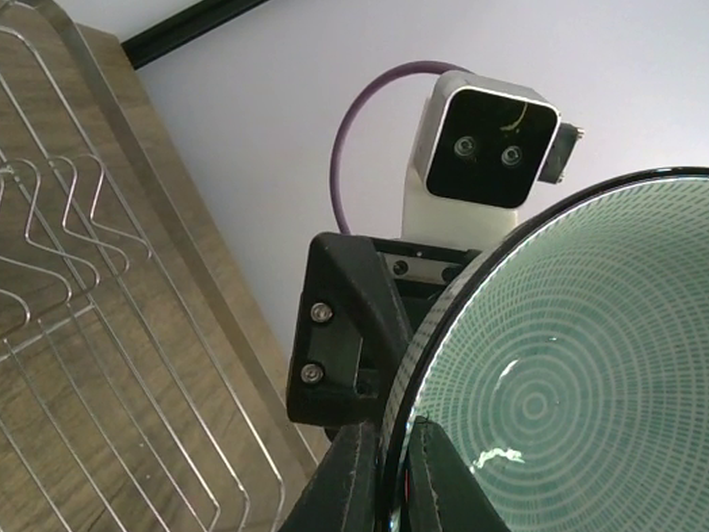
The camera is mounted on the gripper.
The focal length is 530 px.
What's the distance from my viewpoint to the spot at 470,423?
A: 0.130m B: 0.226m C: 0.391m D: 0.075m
A: 0.130m
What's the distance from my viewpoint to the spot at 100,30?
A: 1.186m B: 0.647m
B: 0.647m
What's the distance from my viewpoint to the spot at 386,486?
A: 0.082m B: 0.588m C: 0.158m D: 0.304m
A: 0.082m
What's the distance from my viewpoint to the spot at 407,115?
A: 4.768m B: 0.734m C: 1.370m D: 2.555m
B: 0.734m
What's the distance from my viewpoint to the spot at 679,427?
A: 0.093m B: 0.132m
B: 0.132m
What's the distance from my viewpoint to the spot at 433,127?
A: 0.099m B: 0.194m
B: 0.194m
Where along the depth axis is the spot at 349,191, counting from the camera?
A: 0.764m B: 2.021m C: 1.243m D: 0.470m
A: 0.764m
